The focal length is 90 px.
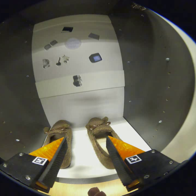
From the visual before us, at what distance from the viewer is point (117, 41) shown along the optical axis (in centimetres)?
28.6

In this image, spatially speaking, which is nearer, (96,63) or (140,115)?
(140,115)

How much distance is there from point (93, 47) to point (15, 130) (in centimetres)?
38.1

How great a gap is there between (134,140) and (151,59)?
276mm

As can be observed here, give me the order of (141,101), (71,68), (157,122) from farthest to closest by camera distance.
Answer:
(71,68) > (141,101) > (157,122)

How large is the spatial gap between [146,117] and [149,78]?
0.125 meters

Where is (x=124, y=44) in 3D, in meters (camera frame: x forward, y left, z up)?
(0.255, -0.102, 0.219)

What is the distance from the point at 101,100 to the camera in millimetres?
340

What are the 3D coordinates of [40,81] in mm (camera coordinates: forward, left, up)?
(270, 207, 72)

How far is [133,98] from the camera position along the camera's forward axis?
11.44 inches

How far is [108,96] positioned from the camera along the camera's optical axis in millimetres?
342

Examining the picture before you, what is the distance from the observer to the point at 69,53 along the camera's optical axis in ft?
0.890

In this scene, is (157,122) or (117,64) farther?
(117,64)

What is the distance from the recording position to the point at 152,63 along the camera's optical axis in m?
0.169

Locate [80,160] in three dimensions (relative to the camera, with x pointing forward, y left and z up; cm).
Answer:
(18.6, 4.1, -19.8)

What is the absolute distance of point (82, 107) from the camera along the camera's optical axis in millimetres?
335

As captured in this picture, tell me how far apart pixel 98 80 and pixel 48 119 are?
27.6 cm

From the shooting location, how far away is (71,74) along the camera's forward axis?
0.291 metres

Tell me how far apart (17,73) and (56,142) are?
0.765 feet

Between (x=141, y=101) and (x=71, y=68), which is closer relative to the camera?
(x=141, y=101)

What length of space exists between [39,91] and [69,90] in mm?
118

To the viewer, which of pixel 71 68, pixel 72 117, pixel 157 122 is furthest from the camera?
pixel 72 117

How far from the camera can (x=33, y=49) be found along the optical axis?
227 mm
